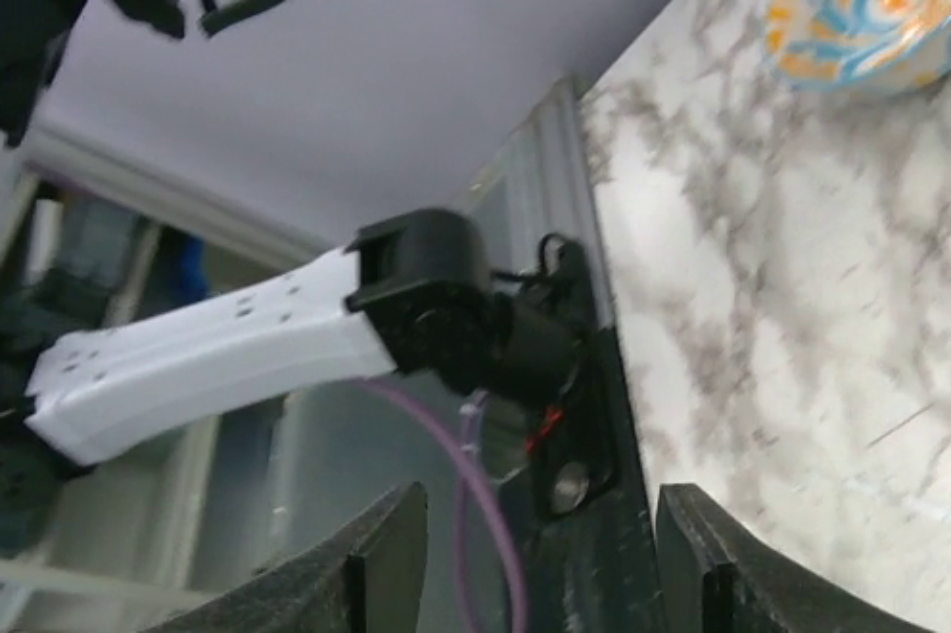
the bowl at 869,14 L/R ... right
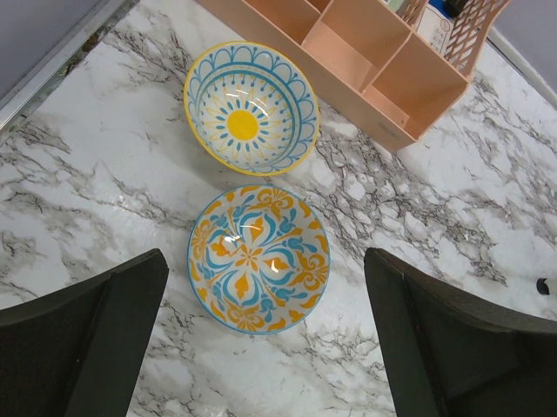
the bowl at 250,102 L/R ... left
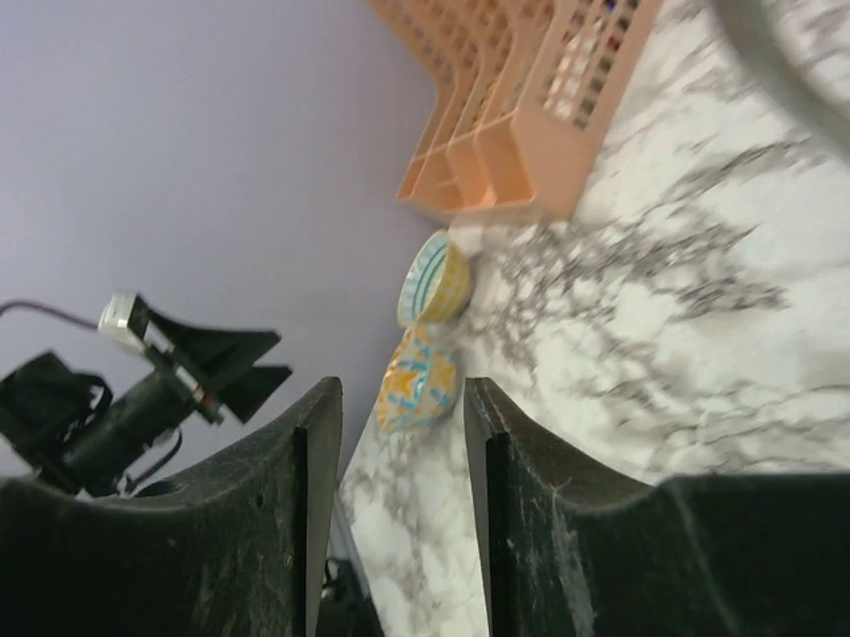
the bowl at 438,304 L/R ... right
